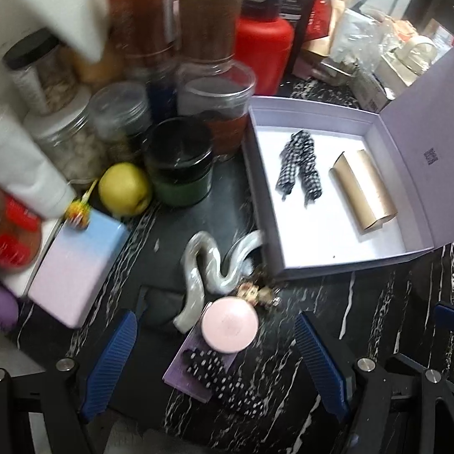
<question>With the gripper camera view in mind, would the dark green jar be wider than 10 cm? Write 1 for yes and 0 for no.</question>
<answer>0</answer>
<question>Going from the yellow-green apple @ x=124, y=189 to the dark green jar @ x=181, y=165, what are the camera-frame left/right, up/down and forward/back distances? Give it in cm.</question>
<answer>6.0 cm right, then 1.5 cm up, then 2.0 cm back</answer>
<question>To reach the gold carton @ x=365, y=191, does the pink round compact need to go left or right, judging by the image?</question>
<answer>Right</answer>
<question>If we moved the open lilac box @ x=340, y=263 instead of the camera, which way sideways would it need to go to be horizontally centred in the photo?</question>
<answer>Left</answer>
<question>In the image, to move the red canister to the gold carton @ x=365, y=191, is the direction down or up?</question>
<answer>Down</answer>
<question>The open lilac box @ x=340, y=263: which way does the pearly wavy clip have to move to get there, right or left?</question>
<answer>Right</answer>
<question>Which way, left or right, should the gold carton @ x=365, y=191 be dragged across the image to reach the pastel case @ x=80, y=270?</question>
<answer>Left</answer>
